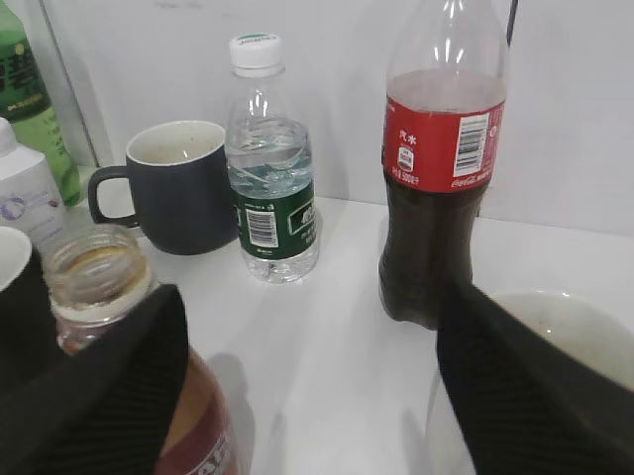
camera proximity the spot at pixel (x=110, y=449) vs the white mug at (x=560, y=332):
the spot at pixel (x=110, y=449)
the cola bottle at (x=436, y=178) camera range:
25 centimeters
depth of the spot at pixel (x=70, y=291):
15 centimeters
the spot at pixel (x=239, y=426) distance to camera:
27 centimeters
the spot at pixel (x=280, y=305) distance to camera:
34 centimeters
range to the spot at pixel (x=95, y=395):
7 centimeters
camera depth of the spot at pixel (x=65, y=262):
15 centimeters
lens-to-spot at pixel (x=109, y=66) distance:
46 centimeters
